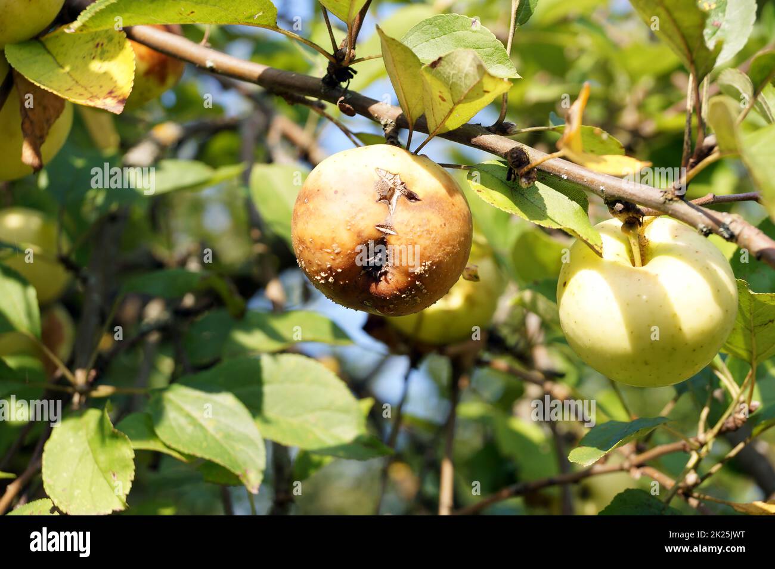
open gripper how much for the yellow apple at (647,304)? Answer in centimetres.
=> Approximately 6.0 centimeters.
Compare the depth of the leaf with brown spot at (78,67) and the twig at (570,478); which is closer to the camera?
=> The leaf with brown spot sits closer.
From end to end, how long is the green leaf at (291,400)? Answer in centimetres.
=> Maybe 8.4 centimeters.
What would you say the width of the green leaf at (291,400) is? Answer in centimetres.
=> Probably around 4.0 centimeters.
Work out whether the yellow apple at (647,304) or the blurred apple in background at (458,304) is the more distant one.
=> Probably the blurred apple in background.
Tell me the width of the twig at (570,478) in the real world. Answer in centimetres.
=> Somewhere near 0.5 centimeters.
